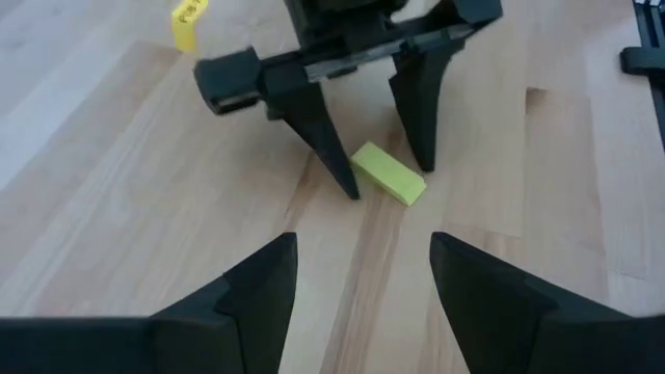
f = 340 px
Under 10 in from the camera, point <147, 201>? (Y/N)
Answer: Y
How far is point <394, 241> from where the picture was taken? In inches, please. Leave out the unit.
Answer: 7.9
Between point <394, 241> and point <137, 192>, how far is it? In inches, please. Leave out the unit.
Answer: 6.6
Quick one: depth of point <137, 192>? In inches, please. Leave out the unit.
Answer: 8.6
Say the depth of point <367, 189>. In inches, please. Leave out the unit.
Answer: 8.6
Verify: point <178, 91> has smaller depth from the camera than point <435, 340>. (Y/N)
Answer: N
